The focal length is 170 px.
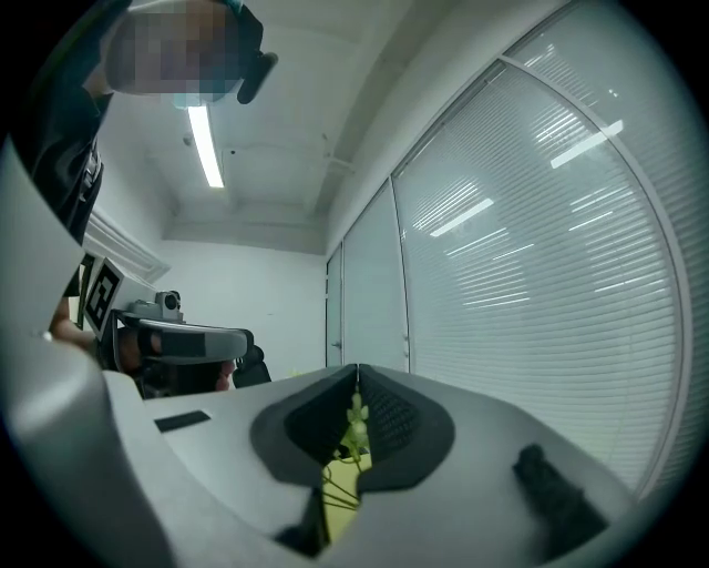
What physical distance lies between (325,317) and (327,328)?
0.235m

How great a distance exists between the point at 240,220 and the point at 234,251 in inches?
25.41

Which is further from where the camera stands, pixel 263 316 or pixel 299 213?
pixel 299 213

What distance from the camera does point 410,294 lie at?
0.955 m

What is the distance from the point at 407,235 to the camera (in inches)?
40.40

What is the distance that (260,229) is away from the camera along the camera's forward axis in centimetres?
279.1

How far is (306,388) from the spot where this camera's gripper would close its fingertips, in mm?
40

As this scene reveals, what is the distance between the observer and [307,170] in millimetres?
2322

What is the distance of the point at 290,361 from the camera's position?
8.118 feet

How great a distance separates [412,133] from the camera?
96.8cm

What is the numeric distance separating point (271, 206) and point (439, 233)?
10.769 ft

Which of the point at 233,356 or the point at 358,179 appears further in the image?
the point at 358,179

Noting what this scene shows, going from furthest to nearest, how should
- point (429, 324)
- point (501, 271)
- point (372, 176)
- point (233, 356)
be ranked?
point (372, 176)
point (429, 324)
point (501, 271)
point (233, 356)

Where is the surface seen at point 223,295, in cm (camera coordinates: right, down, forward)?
(-216.9, 21.1, 229.9)

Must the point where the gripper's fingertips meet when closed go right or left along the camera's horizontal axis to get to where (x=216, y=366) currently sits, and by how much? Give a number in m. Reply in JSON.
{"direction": "left", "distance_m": 0.131}

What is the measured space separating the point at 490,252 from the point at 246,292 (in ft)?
9.946

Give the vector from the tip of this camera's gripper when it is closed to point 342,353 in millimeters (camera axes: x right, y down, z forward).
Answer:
(-152, 773, 1758)

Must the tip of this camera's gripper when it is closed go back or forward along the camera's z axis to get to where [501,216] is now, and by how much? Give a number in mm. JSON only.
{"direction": "forward", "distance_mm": 390}

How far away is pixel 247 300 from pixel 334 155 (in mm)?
2624

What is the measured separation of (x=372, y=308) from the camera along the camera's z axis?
132.3 centimetres

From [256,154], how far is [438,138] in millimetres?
2463

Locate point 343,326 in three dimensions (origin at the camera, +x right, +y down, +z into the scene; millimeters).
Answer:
(-145, 512, 1901)

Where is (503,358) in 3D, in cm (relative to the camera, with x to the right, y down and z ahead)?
(52.3, 27.1, 45.0)

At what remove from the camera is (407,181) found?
1054 mm

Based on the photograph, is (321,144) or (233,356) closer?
(233,356)

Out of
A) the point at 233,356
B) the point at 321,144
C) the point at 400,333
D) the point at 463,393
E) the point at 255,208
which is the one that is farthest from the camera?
the point at 255,208

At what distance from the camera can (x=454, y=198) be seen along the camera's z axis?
27.59 inches
